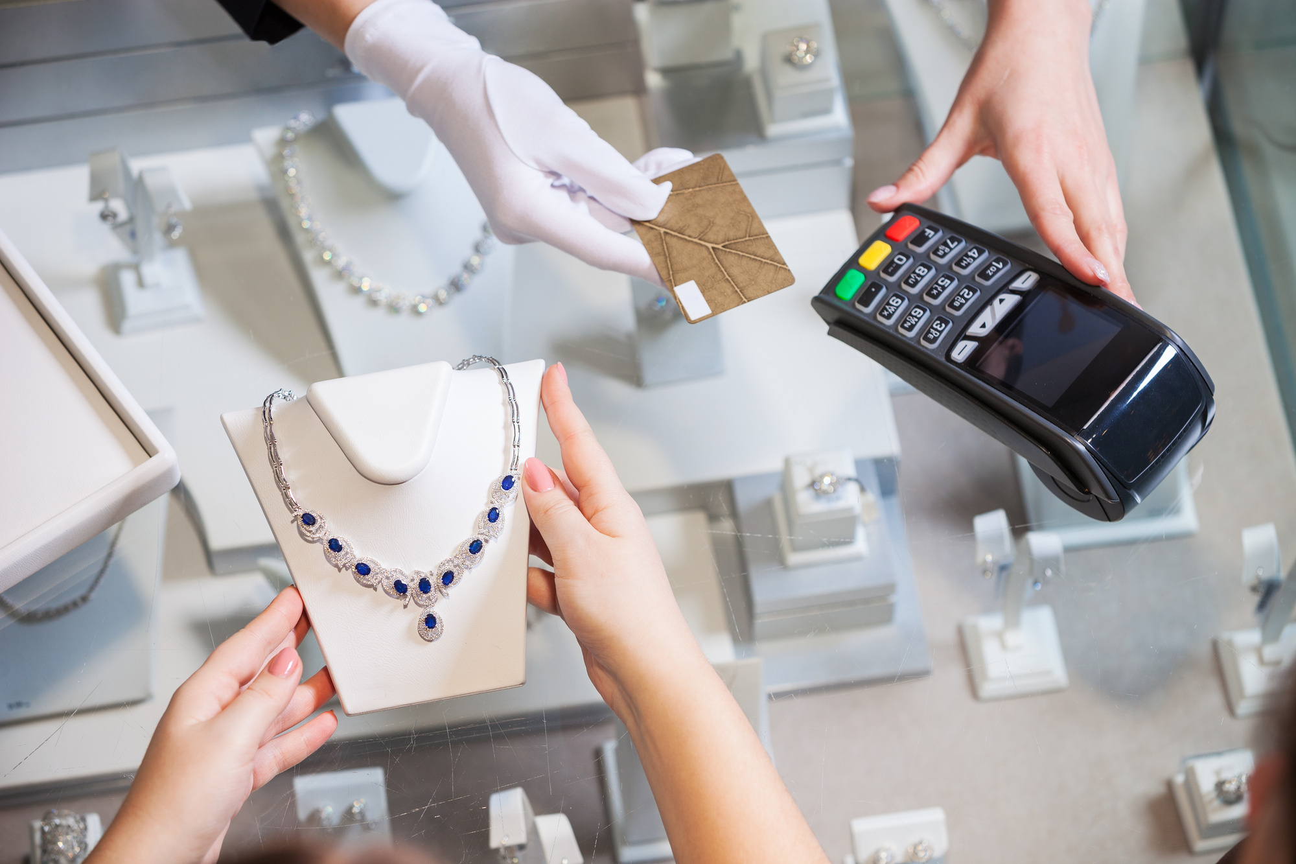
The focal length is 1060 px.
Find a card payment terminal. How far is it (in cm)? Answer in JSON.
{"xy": [1026, 356], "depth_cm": 52.3}
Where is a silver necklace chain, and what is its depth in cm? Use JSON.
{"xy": [390, 575], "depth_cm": 51.3}
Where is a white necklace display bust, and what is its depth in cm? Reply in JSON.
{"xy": [404, 522], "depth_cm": 51.3}
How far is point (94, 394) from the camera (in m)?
0.560
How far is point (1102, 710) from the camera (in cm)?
55.1
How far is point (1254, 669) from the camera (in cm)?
56.0
